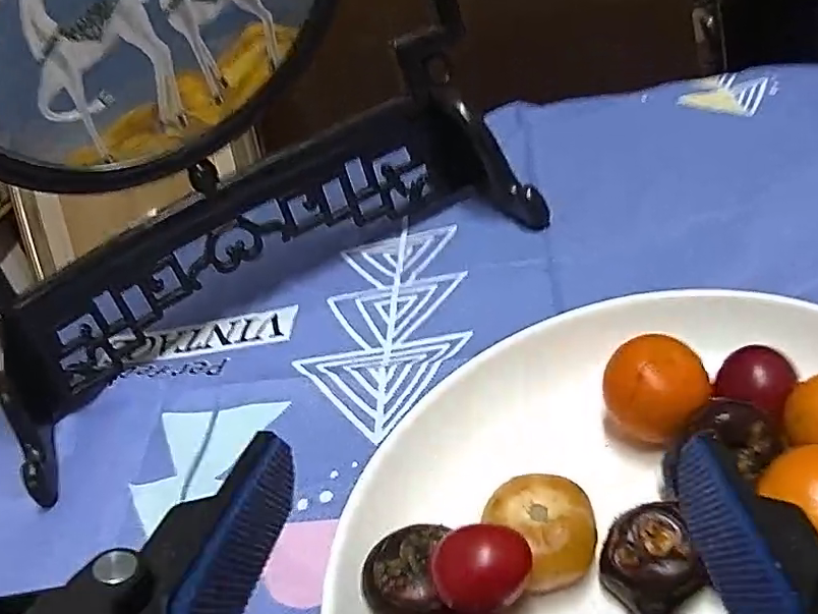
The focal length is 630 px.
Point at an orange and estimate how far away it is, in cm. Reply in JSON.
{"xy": [654, 382], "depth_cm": 22.9}
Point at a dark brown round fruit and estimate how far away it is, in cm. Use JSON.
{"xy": [400, 593], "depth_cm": 18.6}
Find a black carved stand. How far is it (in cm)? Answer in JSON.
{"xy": [417, 152], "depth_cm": 44.1}
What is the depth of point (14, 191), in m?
1.090
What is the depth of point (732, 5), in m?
0.943
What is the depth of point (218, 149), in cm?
35.6
